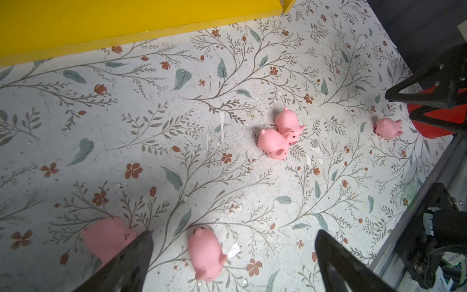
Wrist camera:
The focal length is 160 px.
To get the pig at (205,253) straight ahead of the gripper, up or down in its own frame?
Down.
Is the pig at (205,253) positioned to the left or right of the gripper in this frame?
left
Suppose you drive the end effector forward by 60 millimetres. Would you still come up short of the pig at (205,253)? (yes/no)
No.
